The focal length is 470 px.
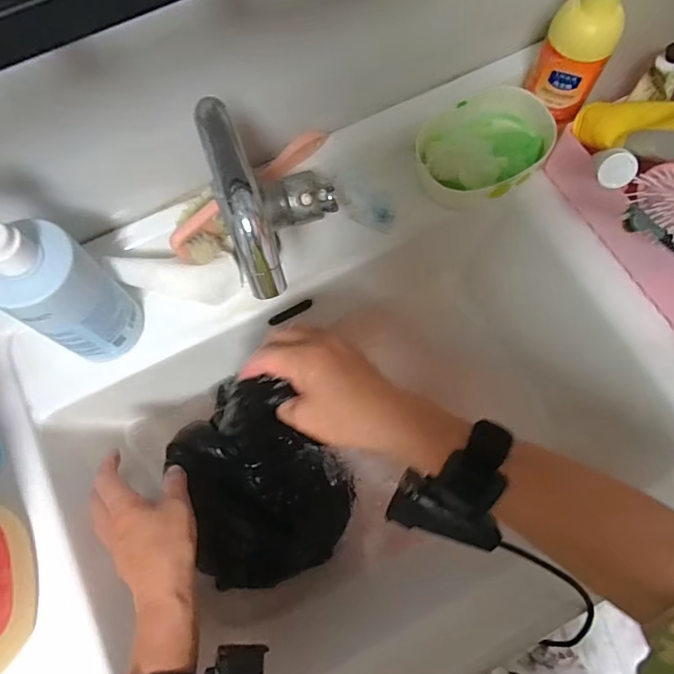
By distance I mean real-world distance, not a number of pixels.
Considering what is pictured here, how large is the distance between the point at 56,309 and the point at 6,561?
201mm

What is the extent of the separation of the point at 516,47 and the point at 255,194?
1.271ft

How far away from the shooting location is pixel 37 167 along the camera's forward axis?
0.387m

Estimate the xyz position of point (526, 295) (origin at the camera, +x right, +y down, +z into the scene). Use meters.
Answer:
(0.210, -0.045, 0.518)

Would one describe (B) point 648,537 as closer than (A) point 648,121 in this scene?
Yes

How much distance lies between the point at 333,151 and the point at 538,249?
23.6 cm

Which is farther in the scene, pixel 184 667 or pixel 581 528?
pixel 184 667

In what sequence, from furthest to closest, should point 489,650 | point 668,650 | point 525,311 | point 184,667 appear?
point 525,311
point 489,650
point 184,667
point 668,650

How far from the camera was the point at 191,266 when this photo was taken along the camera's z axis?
0.457 m

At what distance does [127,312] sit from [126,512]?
179 millimetres

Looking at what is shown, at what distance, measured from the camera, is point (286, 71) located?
43.5cm

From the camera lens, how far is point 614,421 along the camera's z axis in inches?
18.14

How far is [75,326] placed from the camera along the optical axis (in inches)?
15.08

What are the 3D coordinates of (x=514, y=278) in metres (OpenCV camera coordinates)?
(0.198, -0.064, 0.524)

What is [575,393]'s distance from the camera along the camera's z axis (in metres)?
0.491

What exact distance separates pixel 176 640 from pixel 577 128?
21.43 inches

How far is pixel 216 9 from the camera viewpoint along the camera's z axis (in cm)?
38.6

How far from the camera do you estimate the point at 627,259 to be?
0.455 metres

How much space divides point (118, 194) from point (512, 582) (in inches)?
19.45

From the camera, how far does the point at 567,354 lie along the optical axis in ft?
1.625

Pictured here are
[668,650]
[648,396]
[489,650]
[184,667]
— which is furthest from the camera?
[648,396]

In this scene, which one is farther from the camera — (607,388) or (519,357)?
(519,357)

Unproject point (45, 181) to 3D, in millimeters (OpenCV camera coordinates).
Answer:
(-239, -127, 396)
